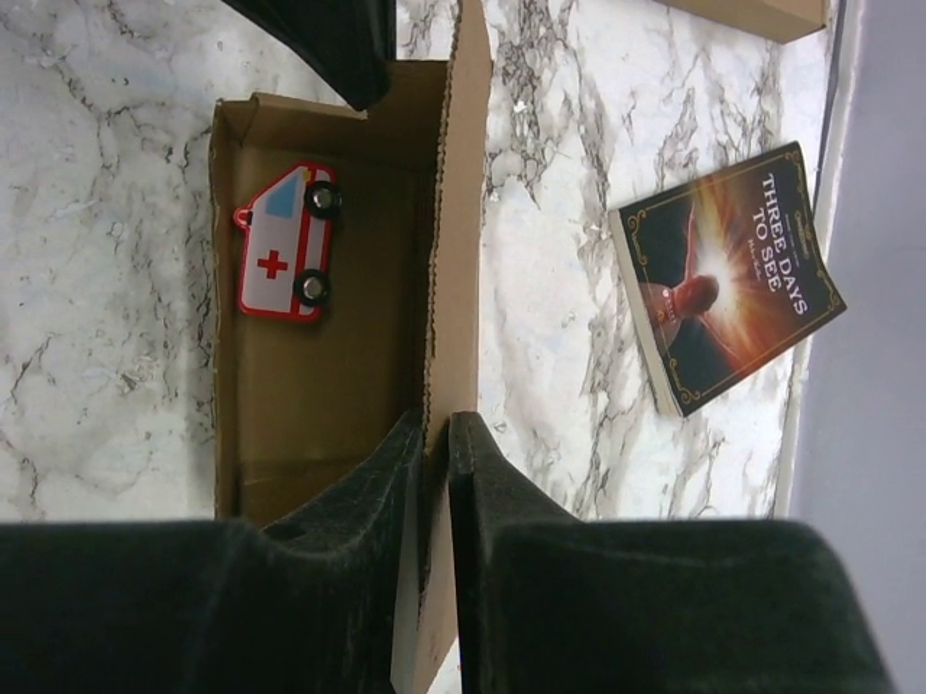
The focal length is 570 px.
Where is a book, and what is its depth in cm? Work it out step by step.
Position in the image: (728, 282)
Endpoints: (700, 179), (755, 370)
Apparent size = √((755 - 700)² + (370 - 179)²) = 199 px
Real size ≈ 14.4 cm
Distance from the camera = focal length × real size / apparent size = 570 × 14.4 / 199 = 41.2 cm
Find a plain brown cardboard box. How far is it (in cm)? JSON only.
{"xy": [310, 396], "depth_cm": 26.9}
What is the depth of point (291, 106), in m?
0.224
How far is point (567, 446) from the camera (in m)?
0.358
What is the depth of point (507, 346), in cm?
33.1
